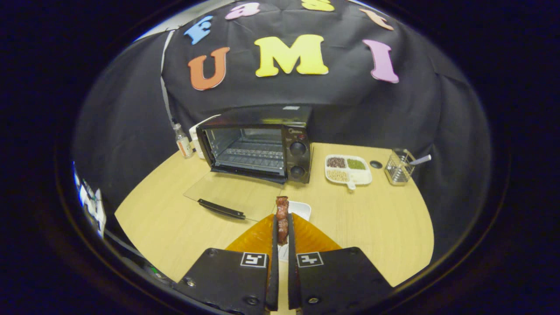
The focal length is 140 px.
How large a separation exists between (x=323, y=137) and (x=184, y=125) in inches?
36.46

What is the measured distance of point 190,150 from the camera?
0.563m

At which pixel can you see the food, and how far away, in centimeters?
(281, 218), 12.6 centimeters

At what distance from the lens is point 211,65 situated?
530 millimetres

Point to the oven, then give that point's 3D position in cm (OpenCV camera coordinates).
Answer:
(256,144), at (-10.6, -6.7, 52.6)

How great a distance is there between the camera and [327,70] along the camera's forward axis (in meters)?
0.484

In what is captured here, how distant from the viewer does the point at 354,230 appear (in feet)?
0.809

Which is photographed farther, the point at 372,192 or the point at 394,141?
the point at 394,141

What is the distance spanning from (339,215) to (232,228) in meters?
0.254

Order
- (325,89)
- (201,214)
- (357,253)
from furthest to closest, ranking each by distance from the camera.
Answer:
(325,89) → (201,214) → (357,253)

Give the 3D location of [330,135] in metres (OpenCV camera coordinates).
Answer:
(0.232, -0.141, 0.666)

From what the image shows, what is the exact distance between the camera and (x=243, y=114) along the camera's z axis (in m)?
0.423

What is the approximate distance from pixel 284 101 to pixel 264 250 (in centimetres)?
66.5

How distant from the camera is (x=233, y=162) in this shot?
440 millimetres

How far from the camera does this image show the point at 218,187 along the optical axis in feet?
1.322

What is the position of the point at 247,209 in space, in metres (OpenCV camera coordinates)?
(-0.092, 0.144, 0.327)

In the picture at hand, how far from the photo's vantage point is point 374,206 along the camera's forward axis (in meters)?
0.292

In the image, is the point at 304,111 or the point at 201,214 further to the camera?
the point at 304,111

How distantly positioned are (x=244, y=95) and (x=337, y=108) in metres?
0.464
